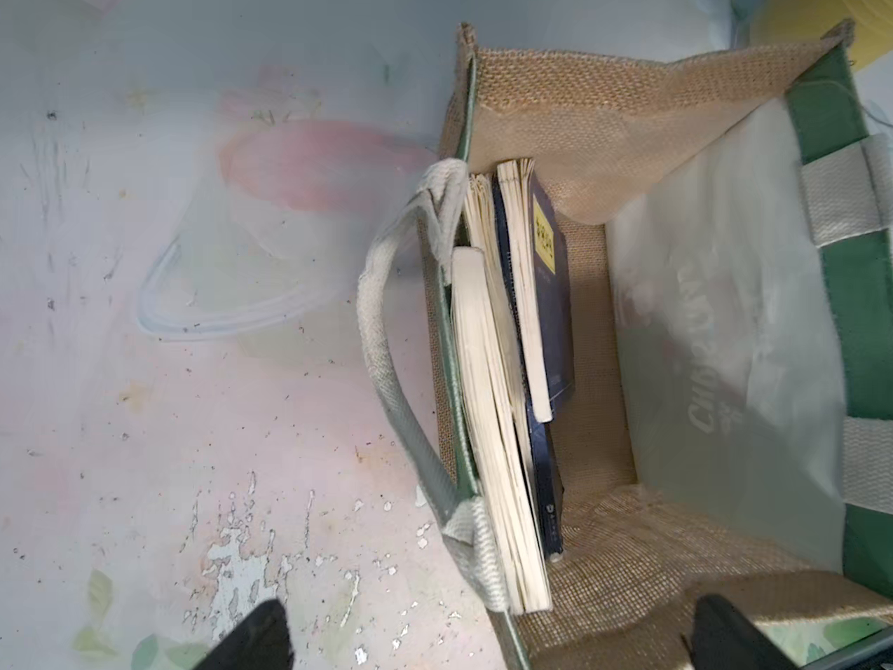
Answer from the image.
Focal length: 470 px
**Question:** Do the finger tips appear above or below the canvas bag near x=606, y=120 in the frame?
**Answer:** Below.

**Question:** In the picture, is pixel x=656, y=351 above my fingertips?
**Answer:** Yes.

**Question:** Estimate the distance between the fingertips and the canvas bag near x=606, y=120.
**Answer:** Roughly 0.198 metres.

